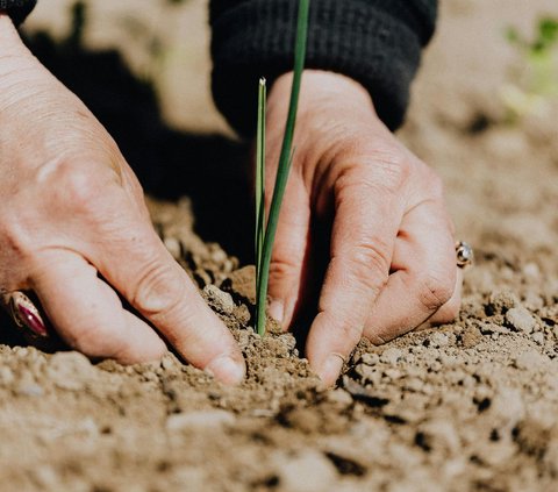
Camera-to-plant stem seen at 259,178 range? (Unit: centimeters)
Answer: 35.4
